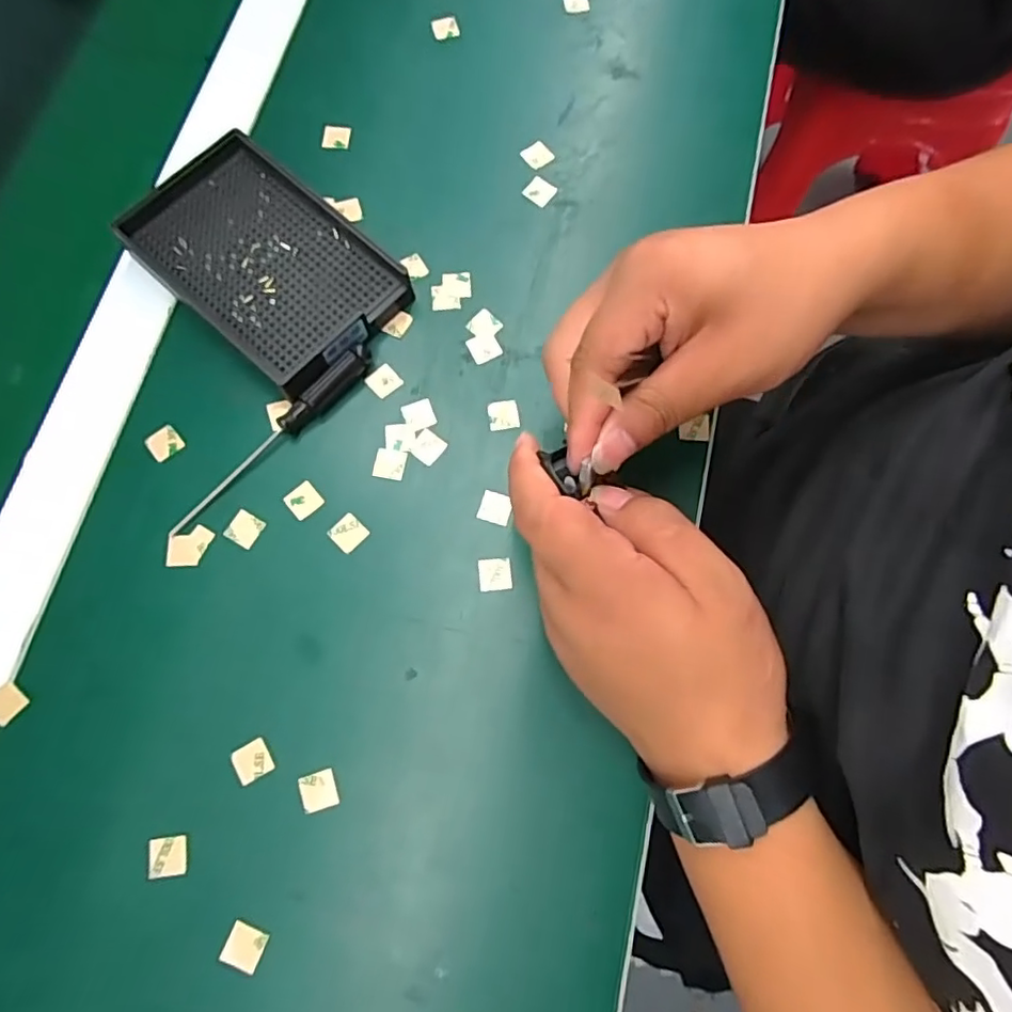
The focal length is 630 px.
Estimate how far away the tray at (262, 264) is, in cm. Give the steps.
Endpoints: (182, 167), (371, 331)
Real span ≈ 13.5 cm
Span in the image = √((371 − 182)² + (331 − 167)²) = 250 px
Depth = focal length × real span ÷ span in the image = 630 × 13.5 ÷ 250 = 34.0 cm
